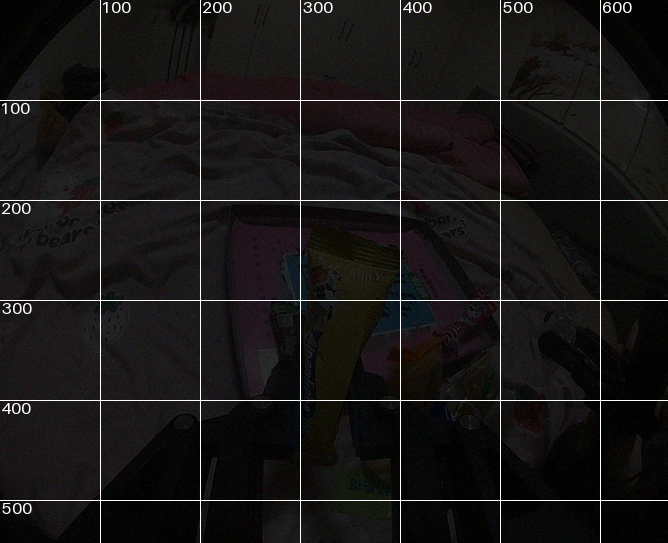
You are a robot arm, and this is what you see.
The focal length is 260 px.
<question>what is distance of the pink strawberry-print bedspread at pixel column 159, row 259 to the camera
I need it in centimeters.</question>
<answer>22.1</answer>
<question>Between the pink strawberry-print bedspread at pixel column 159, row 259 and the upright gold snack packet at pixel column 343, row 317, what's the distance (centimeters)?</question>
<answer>22.2</answer>
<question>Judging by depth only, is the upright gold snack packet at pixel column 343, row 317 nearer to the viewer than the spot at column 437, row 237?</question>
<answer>yes</answer>
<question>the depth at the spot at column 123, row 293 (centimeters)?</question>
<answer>19.5</answer>
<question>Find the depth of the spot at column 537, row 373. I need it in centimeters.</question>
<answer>27.3</answer>
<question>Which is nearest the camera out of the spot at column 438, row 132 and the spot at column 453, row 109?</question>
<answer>spot at column 438, row 132</answer>
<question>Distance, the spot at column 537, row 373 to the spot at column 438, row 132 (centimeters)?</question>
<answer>94.5</answer>
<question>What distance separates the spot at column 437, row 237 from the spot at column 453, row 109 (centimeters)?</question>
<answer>269.0</answer>
